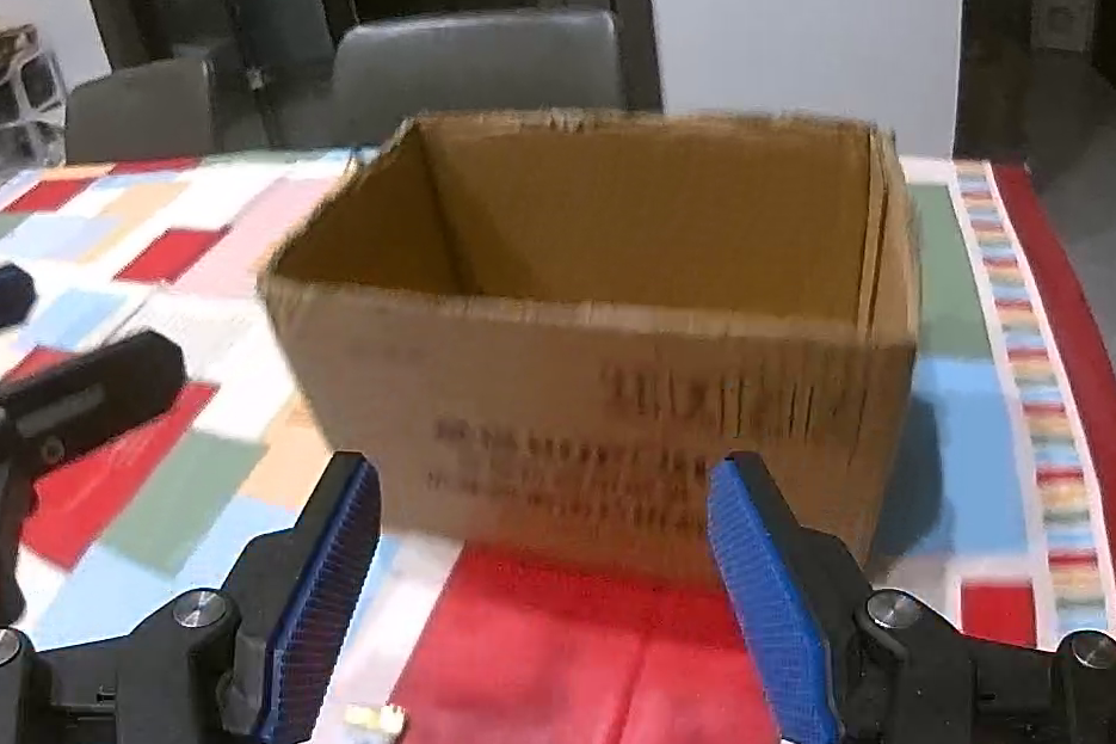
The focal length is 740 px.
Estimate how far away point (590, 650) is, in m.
0.28
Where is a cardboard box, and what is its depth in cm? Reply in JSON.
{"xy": [543, 314], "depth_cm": 22.2}
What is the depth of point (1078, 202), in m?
1.72
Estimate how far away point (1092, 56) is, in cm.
254.5
